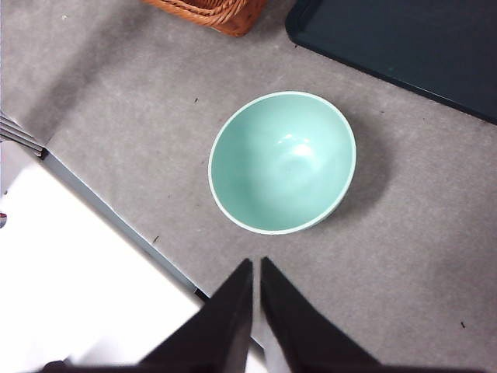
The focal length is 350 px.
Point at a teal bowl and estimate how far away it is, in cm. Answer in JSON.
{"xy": [282, 161], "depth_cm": 33.1}
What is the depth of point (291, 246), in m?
0.308
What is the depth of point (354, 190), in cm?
30.3
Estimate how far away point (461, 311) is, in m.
0.251
